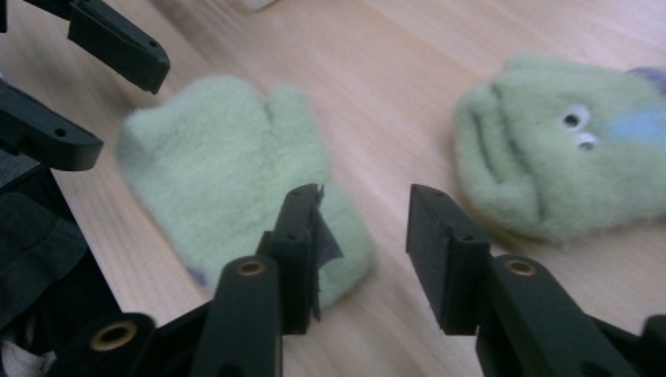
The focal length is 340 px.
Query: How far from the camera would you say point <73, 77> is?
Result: about 0.200 m
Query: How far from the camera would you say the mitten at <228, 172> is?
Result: about 0.121 m
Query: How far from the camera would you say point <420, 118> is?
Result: about 0.161 m
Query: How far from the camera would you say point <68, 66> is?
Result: about 0.204 m
